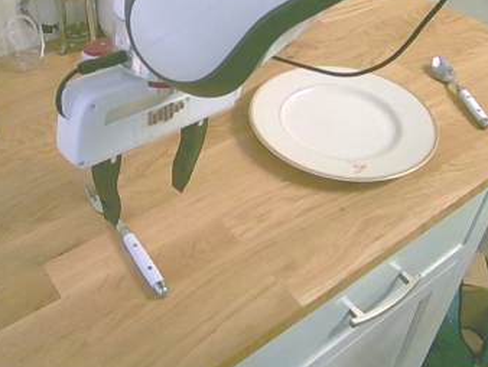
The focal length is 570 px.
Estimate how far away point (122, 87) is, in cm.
48.3
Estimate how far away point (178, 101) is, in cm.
53.9
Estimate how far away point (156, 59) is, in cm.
35.1
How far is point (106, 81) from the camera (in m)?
0.479
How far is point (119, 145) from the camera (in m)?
0.514
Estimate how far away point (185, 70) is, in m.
0.343
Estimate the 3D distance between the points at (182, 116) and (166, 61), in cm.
21.1
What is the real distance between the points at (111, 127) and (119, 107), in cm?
1.9
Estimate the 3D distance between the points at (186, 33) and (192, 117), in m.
0.241
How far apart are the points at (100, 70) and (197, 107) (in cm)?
12.4
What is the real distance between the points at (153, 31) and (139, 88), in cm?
15.9
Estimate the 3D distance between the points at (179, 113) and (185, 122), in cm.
1.7
